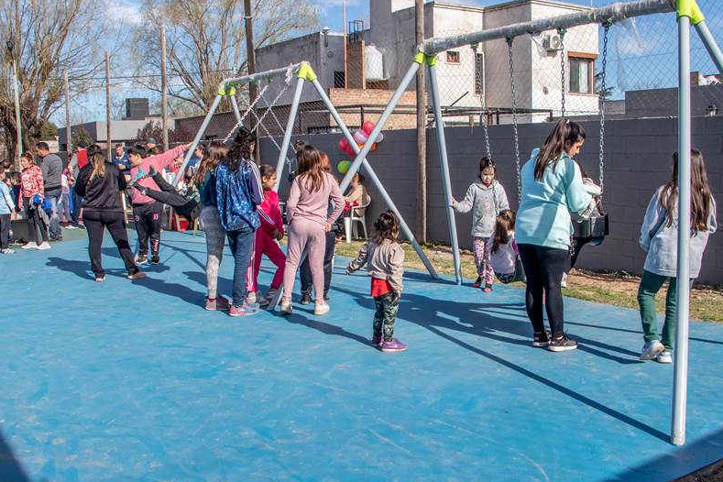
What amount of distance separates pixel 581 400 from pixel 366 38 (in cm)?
2732

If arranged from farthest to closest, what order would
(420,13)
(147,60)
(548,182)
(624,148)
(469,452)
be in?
1. (147,60)
2. (420,13)
3. (624,148)
4. (548,182)
5. (469,452)

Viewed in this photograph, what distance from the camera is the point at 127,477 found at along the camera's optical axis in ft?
13.3

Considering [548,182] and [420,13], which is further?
[420,13]

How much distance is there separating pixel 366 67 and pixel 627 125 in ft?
67.7

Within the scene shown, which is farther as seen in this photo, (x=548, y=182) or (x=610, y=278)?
(x=610, y=278)

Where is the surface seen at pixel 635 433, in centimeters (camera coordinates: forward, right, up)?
(443, 164, -115)

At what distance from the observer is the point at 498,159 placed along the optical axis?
1123 cm

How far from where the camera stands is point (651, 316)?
5.72 m

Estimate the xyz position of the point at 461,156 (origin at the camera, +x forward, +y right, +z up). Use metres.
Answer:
(11.99, 1.61, 1.36)

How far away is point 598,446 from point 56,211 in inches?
499

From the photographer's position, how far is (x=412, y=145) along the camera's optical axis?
43.1ft

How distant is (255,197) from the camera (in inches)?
298

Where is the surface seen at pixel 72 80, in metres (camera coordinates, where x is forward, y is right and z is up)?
(36.34, -13.94, 7.77)

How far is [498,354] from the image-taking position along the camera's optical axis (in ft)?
20.1

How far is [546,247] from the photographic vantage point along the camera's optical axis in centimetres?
582

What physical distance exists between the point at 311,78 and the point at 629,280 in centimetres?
461

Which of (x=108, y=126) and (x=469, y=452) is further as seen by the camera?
(x=108, y=126)

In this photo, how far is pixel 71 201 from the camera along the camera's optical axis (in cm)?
1732

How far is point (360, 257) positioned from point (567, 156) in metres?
1.91

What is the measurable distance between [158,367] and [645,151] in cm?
633

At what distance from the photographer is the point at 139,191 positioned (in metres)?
10.4

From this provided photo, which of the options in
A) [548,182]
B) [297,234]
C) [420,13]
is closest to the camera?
[548,182]
